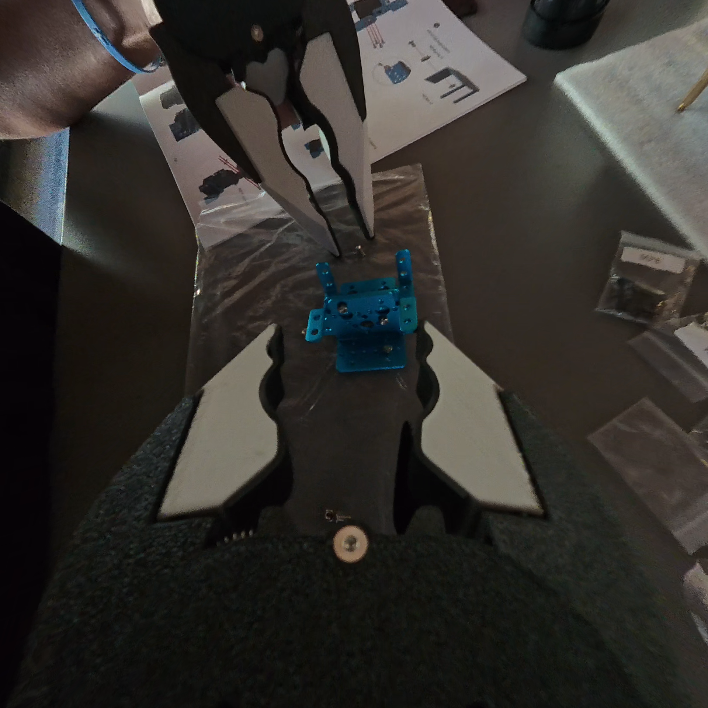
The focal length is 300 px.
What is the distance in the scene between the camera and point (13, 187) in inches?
59.61

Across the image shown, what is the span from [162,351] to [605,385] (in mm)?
277

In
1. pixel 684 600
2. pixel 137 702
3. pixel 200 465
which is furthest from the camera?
pixel 684 600

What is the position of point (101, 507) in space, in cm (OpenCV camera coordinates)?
(-5.2, 3.1, 6.1)

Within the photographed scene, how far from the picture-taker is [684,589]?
0.132 metres

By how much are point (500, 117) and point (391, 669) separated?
0.311m

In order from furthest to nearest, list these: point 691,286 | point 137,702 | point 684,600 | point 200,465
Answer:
point 691,286 → point 684,600 → point 200,465 → point 137,702

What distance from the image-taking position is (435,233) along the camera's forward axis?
0.206 metres

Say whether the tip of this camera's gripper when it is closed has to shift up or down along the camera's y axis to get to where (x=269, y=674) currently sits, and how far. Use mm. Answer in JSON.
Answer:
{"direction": "down", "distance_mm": 57}

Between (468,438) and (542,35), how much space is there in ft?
1.115

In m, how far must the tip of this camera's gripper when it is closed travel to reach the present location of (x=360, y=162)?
0.103

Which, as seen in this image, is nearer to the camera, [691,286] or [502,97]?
[691,286]

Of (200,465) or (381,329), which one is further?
(381,329)

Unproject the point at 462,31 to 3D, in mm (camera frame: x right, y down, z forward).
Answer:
(95, -282, 259)

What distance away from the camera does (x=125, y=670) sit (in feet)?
0.127

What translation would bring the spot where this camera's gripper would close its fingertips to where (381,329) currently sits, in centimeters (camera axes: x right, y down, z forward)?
(1.6, 0.1, 1.4)

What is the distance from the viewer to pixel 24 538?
0.561 feet

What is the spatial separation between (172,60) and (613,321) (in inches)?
10.53

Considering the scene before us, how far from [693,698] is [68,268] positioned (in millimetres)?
446

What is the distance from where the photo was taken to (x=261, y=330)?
20.2 cm

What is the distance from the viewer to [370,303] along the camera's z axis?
157 millimetres

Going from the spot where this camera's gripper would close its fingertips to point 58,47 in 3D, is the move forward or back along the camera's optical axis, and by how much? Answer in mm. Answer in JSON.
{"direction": "forward", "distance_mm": 80}

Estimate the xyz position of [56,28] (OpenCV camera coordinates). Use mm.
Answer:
(-223, -244, 223)

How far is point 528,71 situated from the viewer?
0.237 meters

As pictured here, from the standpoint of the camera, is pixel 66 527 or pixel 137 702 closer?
pixel 137 702

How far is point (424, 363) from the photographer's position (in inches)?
4.11

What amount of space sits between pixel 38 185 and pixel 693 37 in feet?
7.585
